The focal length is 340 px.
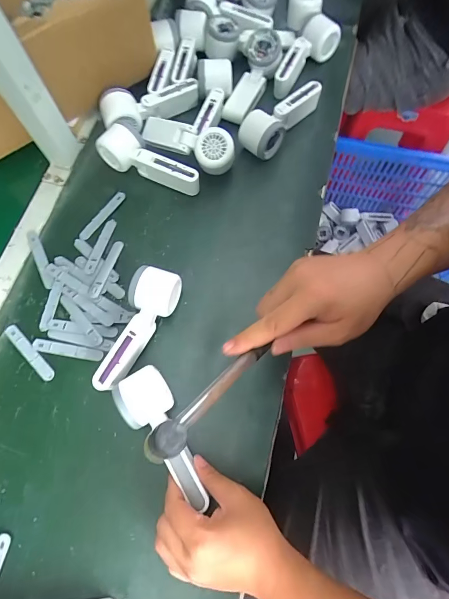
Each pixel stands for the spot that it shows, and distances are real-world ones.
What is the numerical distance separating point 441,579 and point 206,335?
1.308 ft

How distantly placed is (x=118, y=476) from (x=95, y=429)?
0.06m

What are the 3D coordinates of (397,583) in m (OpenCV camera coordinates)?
(0.213, 0.350, 0.421)

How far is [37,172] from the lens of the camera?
56.6cm

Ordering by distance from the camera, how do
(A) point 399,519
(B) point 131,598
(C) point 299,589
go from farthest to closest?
1. (A) point 399,519
2. (B) point 131,598
3. (C) point 299,589

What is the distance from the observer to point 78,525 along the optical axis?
398 mm

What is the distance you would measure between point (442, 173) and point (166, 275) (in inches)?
38.61

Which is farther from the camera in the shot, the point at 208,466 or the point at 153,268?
the point at 153,268

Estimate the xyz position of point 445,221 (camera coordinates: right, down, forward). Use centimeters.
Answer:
(21.8, -7.7, 33.5)

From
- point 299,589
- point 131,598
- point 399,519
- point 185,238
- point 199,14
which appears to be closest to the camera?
point 299,589

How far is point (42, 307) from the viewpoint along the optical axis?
48.1cm

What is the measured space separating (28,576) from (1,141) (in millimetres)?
570

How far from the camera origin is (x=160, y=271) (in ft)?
1.49

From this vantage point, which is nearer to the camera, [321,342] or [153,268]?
[321,342]

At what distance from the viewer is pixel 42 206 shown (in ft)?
1.75

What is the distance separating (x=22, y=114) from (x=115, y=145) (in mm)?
126

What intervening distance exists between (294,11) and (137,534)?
88.5 centimetres

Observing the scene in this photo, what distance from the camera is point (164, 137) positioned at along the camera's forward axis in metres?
0.53

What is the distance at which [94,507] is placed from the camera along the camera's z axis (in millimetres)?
403

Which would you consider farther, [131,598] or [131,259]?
[131,259]

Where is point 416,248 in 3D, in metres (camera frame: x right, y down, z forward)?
(0.183, -0.049, 0.325)

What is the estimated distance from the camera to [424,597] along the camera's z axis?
0.43m

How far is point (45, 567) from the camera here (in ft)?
1.26
